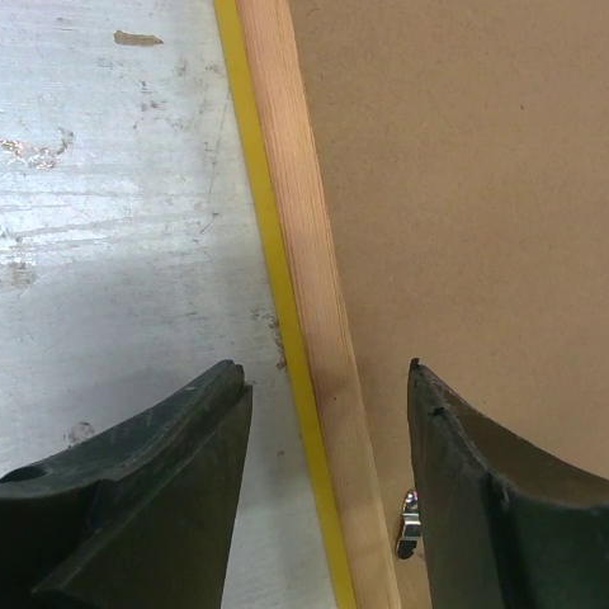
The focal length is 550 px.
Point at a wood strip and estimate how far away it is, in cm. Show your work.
Pixel: (321, 278)
Edges: (297, 308), (343, 299)
Size in pixels = √((343 - 297)² + (308 - 299)²) = 47 px
Actual size ≈ 1.4 cm
Distance from the camera = focal length × actual size / size in pixels = 550 × 1.4 / 47 = 16.4 cm
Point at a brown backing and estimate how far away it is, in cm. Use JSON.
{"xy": [586, 151], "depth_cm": 21.4}
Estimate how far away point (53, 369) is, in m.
0.146
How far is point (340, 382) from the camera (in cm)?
17.1
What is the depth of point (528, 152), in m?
0.202
